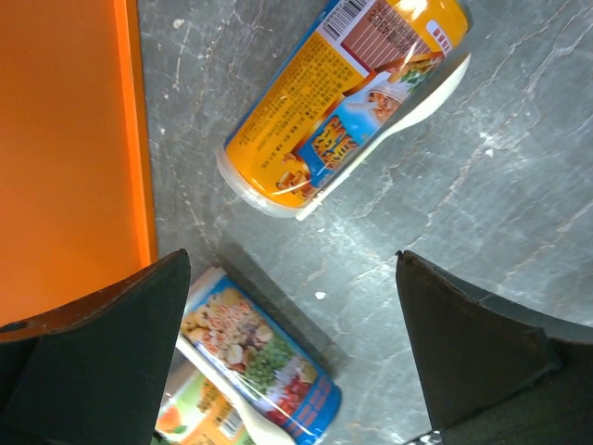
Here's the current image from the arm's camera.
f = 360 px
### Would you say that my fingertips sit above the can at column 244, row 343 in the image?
Yes.

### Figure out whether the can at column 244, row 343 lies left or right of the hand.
My answer: left.

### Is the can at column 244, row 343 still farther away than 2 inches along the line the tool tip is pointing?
no

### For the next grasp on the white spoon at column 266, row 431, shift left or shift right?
For the white spoon at column 266, row 431, it's left.

